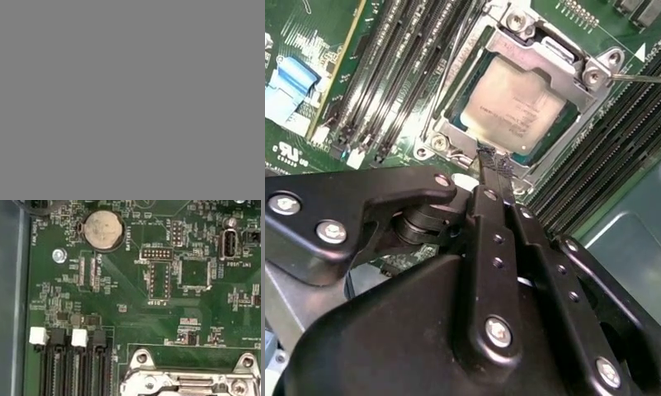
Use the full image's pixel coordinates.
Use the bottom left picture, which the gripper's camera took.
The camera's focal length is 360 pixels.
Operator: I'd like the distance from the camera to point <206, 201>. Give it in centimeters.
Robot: 18.5 cm
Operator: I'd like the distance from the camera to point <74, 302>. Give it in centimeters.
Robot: 19.8 cm
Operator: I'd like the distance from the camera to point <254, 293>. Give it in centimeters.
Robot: 18.5 cm
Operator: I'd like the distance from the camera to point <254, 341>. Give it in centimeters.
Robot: 18.7 cm
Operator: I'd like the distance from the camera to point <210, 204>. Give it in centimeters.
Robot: 18.5 cm
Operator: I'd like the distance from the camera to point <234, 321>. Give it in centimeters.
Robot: 18.7 cm
